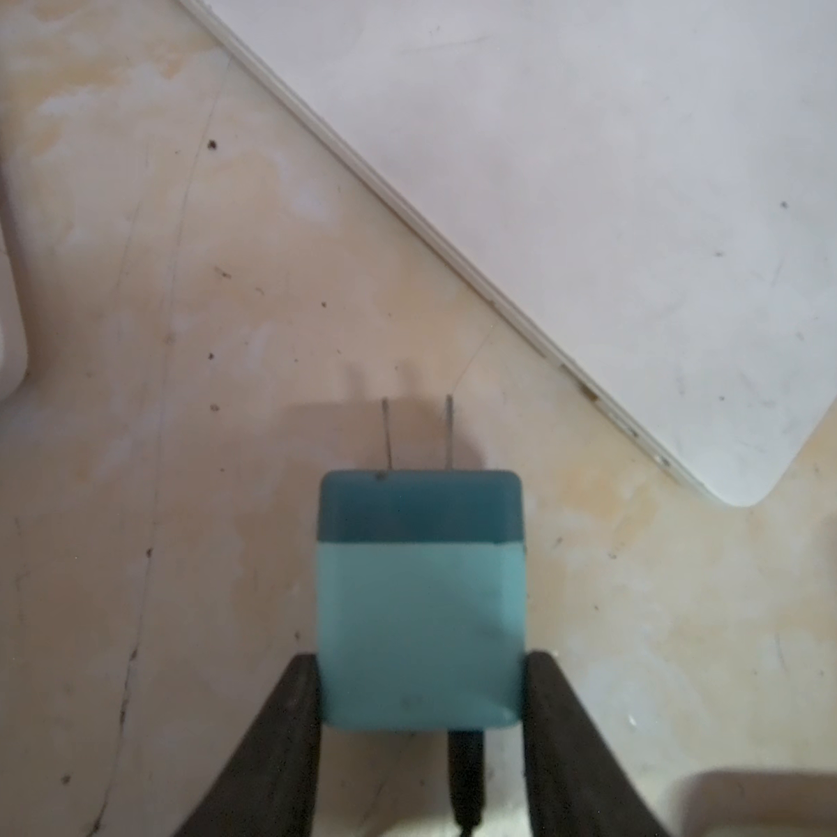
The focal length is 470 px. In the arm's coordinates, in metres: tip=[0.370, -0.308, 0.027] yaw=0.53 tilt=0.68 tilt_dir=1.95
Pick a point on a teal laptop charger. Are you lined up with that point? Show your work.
Teal laptop charger: at (420, 602)
Where the gripper would land if it went straight down: (416, 679)
Error right in the image: about 0.000 m
Error up in the image: about 0.015 m
Image right, in the arm's axes = (cos(yaw), sin(yaw)) = (cos(0.53), sin(0.53)) = (0.863, 0.506)
Image up, in the arm's axes = (-sin(yaw), cos(yaw)) = (-0.506, 0.863)
Move = error right * image right + error up * image up = 0.000 * (0.863, 0.506) + 0.015 * (-0.506, 0.863) = (-0.008, 0.013) m
Goal = tip + move = (0.370, -0.308) + (-0.008, 0.013) = (0.362, -0.295) m
Length of the move = sqrt((-0.008)^2 + 0.013^2) = 0.015 m
Lined up (within 0.02 m)? 0.015 < 0.02, so yes
